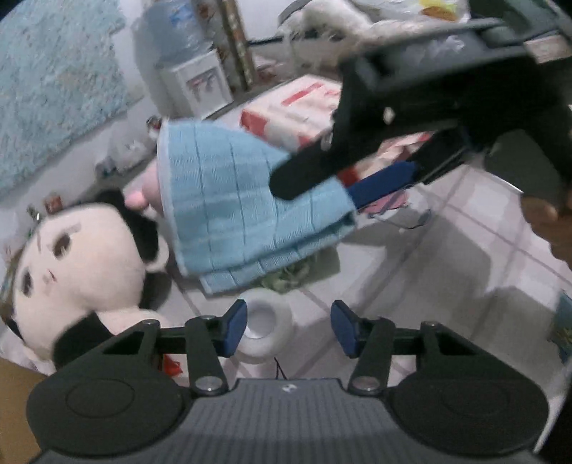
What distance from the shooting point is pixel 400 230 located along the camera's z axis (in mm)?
203

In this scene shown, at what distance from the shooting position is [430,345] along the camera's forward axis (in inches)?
3.00

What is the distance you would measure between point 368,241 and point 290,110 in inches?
6.43

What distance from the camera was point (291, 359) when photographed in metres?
0.163

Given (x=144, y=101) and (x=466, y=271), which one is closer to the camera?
(x=466, y=271)

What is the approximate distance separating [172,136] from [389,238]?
0.606ft

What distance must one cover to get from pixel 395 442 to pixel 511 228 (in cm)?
23.2

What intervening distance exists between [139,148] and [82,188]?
44.8cm

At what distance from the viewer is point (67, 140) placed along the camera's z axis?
101.6 centimetres

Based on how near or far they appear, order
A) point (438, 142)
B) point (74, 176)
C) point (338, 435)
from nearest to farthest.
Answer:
point (338, 435) → point (438, 142) → point (74, 176)

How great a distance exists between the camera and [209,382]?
0.062 metres

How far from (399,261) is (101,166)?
1.619 metres

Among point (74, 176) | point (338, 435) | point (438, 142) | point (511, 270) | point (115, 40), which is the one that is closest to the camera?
point (338, 435)

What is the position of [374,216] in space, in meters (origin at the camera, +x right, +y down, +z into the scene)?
(0.070, -0.022, 0.215)

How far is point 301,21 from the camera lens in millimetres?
296

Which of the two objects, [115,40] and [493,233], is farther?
[115,40]

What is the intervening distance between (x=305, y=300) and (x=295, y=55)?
0.363 meters

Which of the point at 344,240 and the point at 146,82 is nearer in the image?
the point at 344,240

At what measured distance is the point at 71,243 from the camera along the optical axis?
14.3 cm

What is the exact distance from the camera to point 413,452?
0.034 m

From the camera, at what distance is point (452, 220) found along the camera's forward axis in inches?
7.81

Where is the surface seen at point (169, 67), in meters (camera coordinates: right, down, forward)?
(-0.621, -0.917, 1.116)

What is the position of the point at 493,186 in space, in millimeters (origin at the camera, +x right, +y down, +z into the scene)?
(206, -56, 213)
